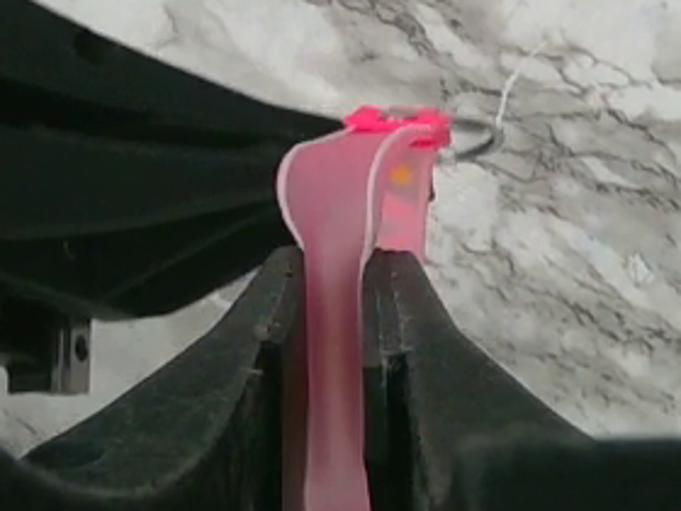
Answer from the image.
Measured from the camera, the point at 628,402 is 33cm away.
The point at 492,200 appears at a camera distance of 35cm.
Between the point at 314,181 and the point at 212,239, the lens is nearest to the point at 314,181.
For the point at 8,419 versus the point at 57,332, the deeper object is the point at 8,419.
